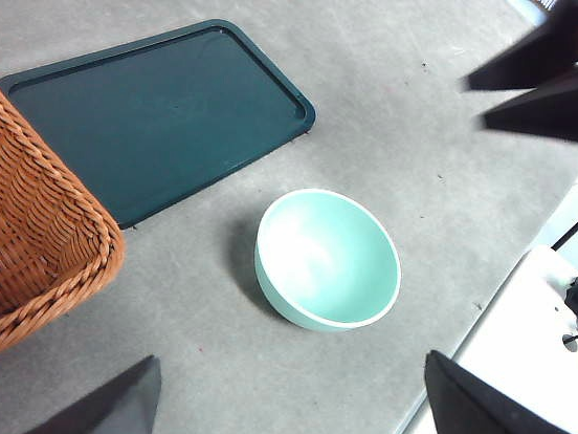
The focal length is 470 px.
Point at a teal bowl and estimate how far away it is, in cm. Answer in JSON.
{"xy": [329, 259], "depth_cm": 43.4}
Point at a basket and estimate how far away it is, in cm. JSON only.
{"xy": [25, 231], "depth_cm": 32.9}
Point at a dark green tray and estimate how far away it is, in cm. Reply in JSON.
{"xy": [150, 105], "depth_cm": 43.7}
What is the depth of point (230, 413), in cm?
33.4
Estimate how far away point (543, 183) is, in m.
0.625
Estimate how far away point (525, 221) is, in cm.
56.9
